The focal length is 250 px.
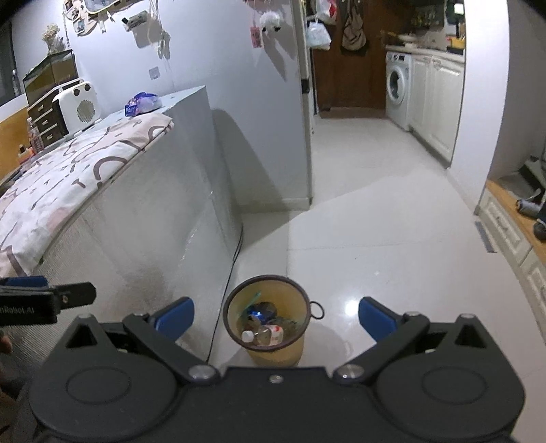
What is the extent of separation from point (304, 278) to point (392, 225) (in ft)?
1.885

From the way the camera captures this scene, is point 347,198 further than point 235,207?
Yes

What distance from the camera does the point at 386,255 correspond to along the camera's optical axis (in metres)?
1.108

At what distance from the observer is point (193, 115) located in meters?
0.779

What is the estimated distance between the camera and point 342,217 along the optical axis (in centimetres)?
133.9

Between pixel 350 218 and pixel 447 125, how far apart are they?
1.116 metres

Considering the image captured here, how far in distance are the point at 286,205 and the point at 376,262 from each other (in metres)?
0.599

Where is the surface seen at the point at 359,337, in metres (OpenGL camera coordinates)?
(0.296, -0.372, -0.842)

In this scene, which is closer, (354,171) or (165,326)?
(165,326)

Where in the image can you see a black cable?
(228, 280)

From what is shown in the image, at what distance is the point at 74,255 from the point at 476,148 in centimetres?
180.8

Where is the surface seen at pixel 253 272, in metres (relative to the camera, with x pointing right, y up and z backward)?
(-0.114, -0.163, -1.130)

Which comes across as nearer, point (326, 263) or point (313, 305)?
point (313, 305)

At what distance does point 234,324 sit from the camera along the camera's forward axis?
728 millimetres

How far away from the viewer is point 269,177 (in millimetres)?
1300

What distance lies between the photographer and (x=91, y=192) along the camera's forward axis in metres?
0.328

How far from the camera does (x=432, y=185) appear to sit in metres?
1.485

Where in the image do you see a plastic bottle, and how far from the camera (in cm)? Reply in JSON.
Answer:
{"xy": [263, 336], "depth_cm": 68.8}

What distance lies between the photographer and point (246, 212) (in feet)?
4.718
